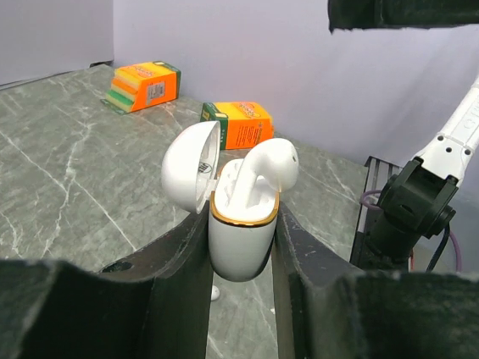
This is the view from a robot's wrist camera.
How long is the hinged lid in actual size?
I'd guess 0.033 m.
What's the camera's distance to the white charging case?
0.117 m or so.
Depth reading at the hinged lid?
0.120 m, roughly.
